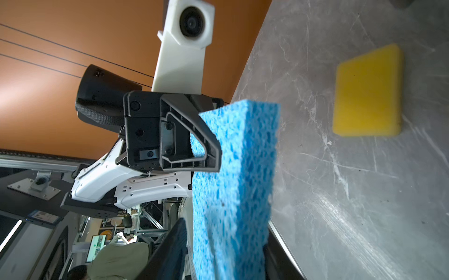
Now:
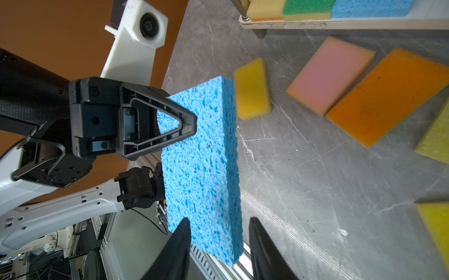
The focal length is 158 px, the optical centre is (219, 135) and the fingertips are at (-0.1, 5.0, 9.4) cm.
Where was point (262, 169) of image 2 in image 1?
[362, 214]
